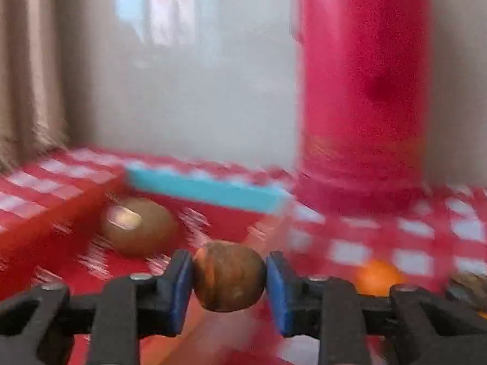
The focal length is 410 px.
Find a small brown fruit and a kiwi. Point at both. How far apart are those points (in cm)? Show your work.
Small brown fruit: pixel (229, 282), depth ~ 11.6 cm
Kiwi: pixel (138, 227), depth ~ 32.0 cm
Gap in the image plane ~ 7.5 cm
Depth gap = 32.0 - 11.6 = 20.4 cm
Straight-line distance = sqrt(gap in the image plane**2 + depth gap**2) = sqrt(7.5**2 + 20.4**2) = 21.7 cm
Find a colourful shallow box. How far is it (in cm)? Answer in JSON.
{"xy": [207, 193], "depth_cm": 35.9}
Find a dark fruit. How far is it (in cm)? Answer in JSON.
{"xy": [471, 288], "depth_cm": 23.2}
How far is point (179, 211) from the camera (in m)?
0.375
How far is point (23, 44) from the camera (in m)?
0.658
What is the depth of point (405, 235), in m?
0.358
